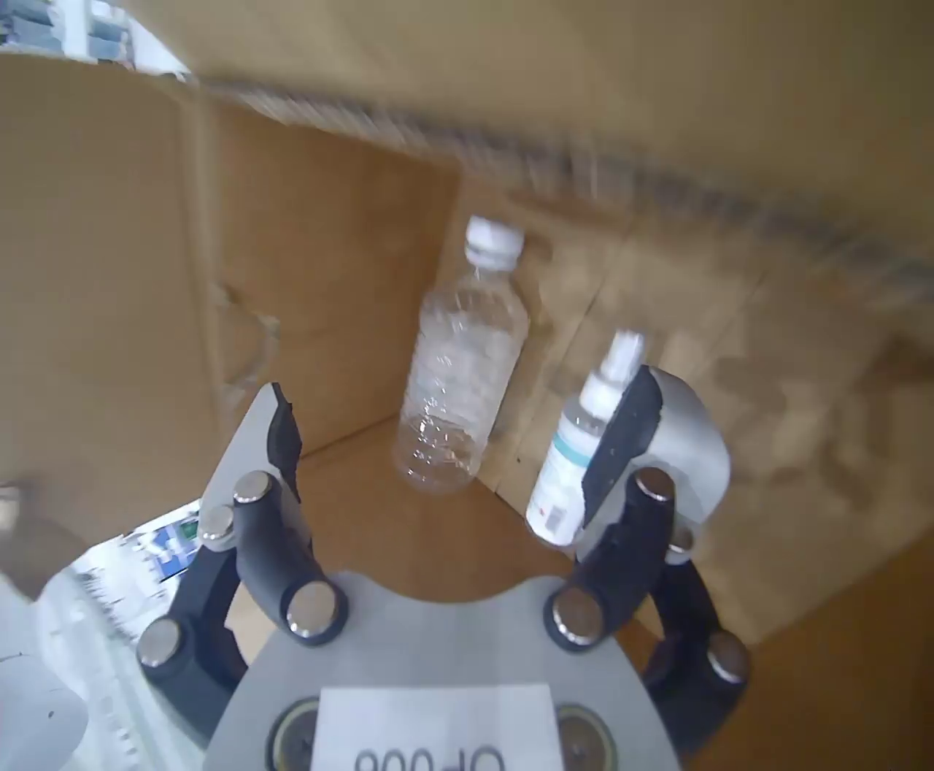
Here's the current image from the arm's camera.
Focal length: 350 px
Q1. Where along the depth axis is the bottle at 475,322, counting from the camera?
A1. Around 8 in.

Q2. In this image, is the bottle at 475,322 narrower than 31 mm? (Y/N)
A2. N.

